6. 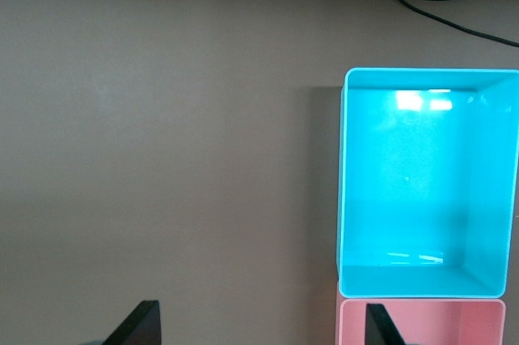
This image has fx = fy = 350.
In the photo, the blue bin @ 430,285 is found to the right of the gripper.
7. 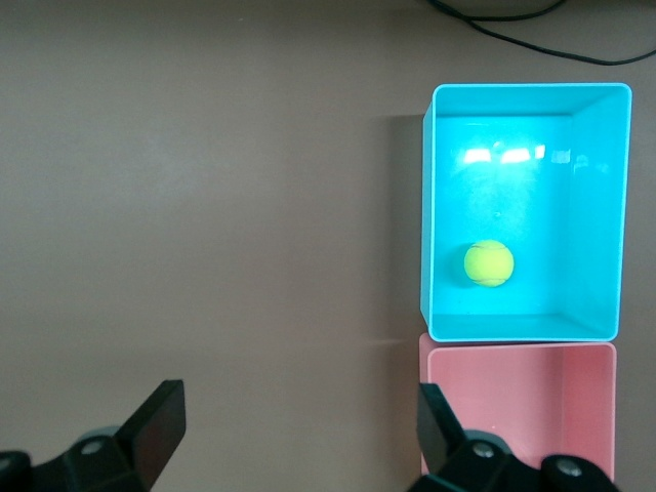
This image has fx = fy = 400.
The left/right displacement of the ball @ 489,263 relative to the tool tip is 22.9 centimetres to the right.
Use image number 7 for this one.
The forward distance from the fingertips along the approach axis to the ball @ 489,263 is 37.0 centimetres.
